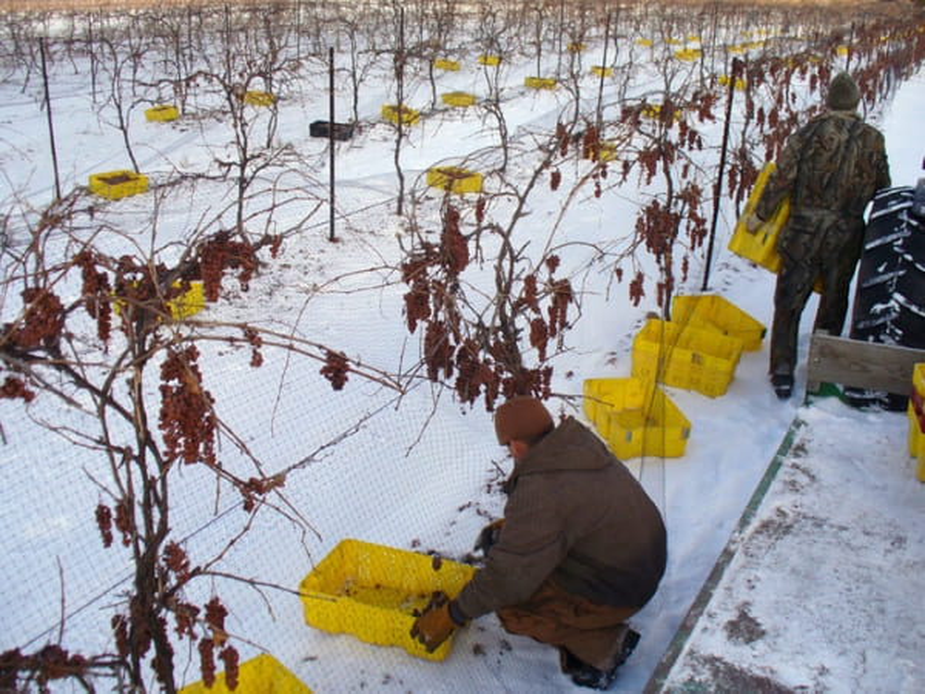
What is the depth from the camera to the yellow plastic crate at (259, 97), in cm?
955.5
